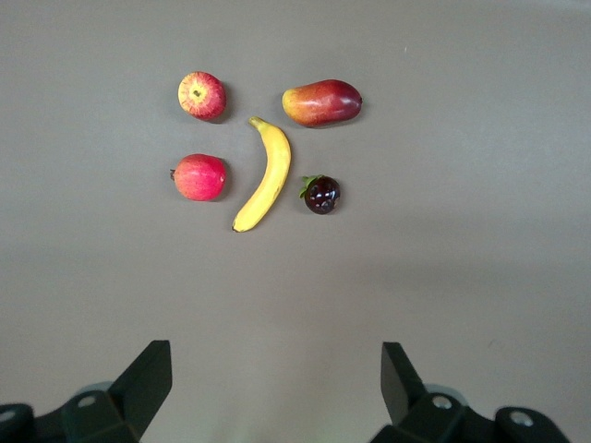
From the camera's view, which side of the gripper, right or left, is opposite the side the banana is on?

Right.

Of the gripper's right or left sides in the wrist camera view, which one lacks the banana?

Right.

